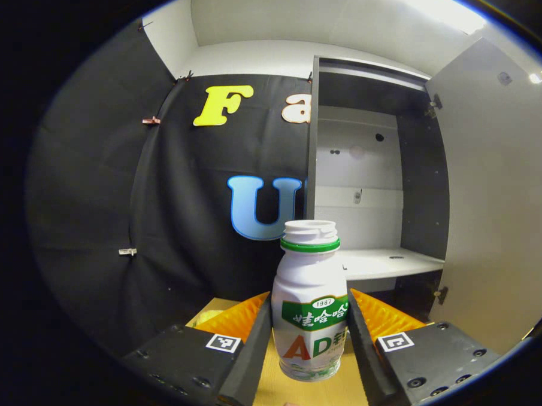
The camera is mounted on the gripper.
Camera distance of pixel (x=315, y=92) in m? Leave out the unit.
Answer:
0.366
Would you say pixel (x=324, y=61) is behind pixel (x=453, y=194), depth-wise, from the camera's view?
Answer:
Yes.
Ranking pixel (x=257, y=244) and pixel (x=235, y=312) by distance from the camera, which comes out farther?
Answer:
pixel (x=257, y=244)
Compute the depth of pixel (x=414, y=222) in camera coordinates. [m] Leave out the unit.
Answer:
0.500
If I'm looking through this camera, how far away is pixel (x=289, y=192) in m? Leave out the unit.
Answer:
0.828
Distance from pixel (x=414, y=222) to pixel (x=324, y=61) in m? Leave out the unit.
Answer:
0.657
